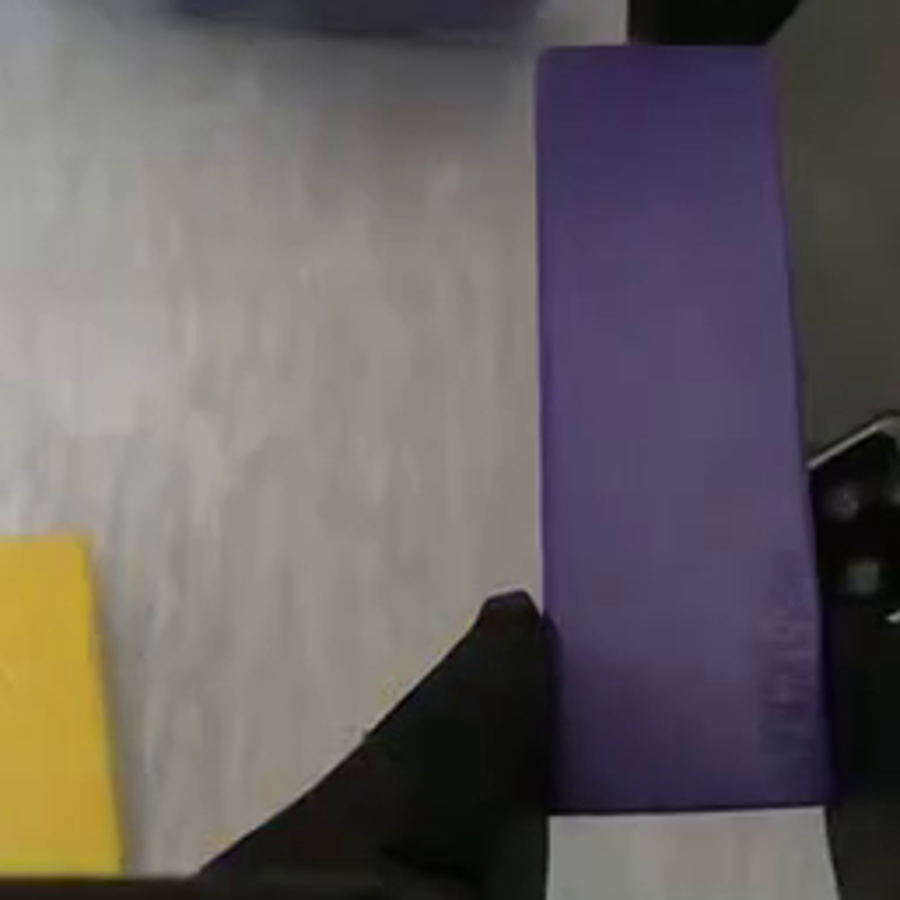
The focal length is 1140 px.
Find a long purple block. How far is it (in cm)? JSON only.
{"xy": [681, 421], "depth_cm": 10.7}
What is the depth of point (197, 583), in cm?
21.5
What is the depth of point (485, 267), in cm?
28.2
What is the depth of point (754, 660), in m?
0.100
